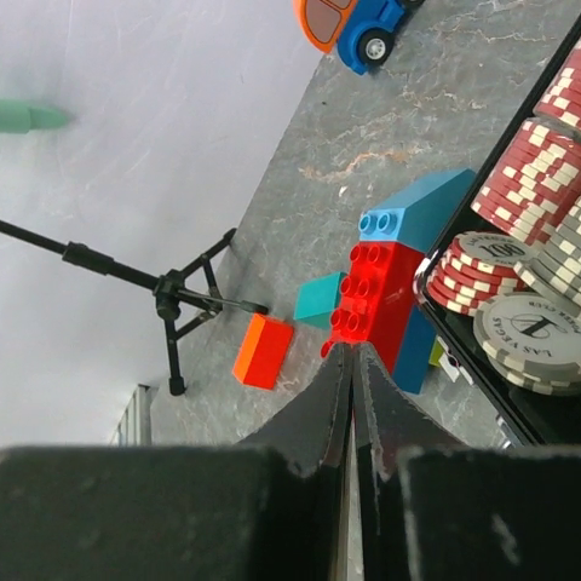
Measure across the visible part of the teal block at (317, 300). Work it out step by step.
True size ~ 3.3 cm
Edges: (312, 325), (324, 276)
Size in the image = sqrt((324 - 312)**2 + (325 - 276)**2) = 50 px
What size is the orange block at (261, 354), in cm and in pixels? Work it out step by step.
True size ~ 5.1 cm
Edges: (251, 385), (274, 320)
Size in the image = sqrt((274 - 251)**2 + (385 - 320)**2) = 69 px
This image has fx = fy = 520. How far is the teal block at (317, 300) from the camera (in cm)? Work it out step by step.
Distance = focal length * true size / size in the image = 520 * 3.3 / 50 = 34.3 cm
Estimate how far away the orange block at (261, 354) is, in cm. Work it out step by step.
Distance = focal length * true size / size in the image = 520 * 5.1 / 69 = 38.4 cm
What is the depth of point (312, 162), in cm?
46.1
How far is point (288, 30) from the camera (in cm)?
56.3
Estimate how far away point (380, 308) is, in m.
0.232
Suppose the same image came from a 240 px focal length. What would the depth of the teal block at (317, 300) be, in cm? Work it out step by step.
Distance = focal length * true size / size in the image = 240 * 3.3 / 50 = 15.8 cm
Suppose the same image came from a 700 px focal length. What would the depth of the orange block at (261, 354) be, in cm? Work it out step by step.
Distance = focal length * true size / size in the image = 700 * 5.1 / 69 = 51.7 cm
